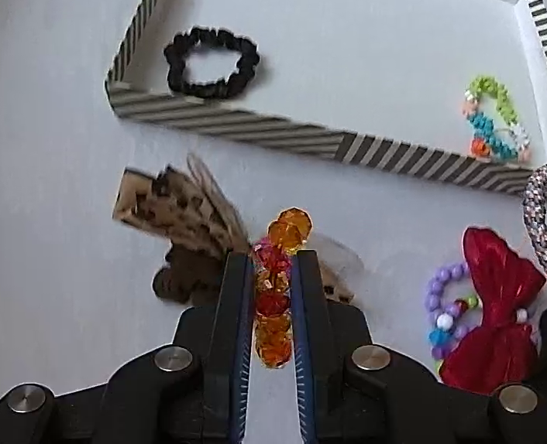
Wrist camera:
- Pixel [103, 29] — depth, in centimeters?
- 31.9 centimeters
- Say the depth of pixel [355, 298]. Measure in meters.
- 0.270 meters
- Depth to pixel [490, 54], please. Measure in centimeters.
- 36.2 centimeters
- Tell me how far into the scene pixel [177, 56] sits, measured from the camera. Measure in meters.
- 0.307 meters
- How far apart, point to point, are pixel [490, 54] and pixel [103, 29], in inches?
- 12.6 inches
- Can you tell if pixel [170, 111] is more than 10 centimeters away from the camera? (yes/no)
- Yes
